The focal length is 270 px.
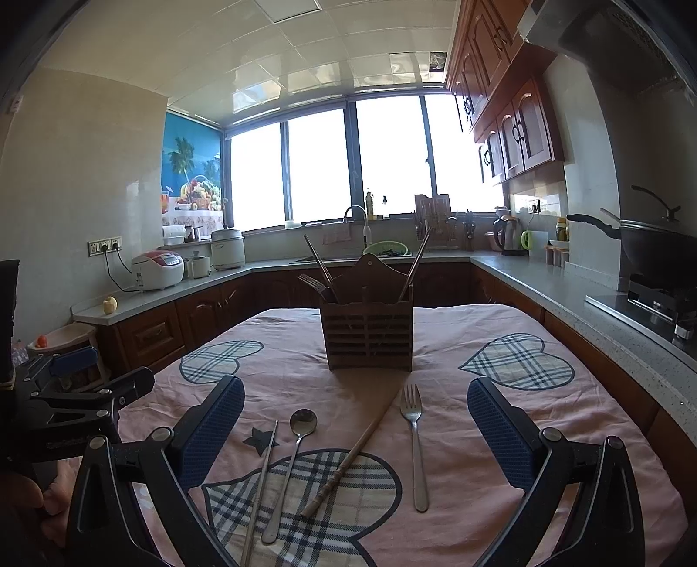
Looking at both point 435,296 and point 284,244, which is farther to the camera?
point 284,244

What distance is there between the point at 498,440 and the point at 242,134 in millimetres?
2824

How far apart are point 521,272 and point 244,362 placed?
96.0 cm

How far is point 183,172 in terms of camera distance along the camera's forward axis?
1.623 metres

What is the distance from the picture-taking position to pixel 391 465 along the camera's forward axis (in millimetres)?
231

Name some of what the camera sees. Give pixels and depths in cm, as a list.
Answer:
- spoon (288,467): 23.4 cm
- pink tablecloth (458,349): 46.1 cm
- slatted wooden caddy (368,334): 41.6 cm
- fork (416,445): 25.3 cm
- wooden chopstick (349,458): 24.0 cm
- metal chopstick (262,484): 20.7 cm

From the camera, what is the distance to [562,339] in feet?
1.486

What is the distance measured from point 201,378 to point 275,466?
266mm

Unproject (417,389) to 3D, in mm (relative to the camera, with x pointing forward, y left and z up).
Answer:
(350, -88, -125)

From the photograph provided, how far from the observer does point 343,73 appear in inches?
58.95

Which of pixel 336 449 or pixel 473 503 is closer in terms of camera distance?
pixel 473 503

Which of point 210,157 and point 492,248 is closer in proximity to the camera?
point 492,248

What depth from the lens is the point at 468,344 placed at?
1.561 ft

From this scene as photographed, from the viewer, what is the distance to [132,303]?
2.884ft

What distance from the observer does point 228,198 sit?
2217 millimetres

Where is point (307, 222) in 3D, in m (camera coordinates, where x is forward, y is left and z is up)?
(2.179, 0.387, 0.647)

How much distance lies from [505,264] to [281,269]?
127.7 cm

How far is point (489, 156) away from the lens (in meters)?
1.506
